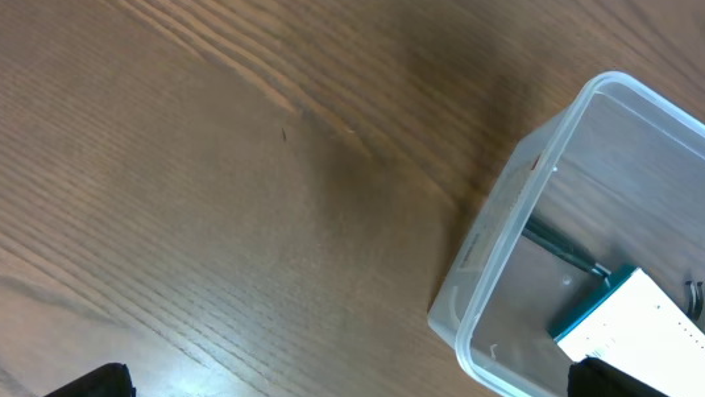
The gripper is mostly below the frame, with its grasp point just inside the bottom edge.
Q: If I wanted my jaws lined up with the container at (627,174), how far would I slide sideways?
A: About 21.1 centimeters right, I think.
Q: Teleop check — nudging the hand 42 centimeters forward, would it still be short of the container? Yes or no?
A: no
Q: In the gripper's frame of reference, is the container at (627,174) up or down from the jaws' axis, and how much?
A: You'd move 3.9 centimeters down.
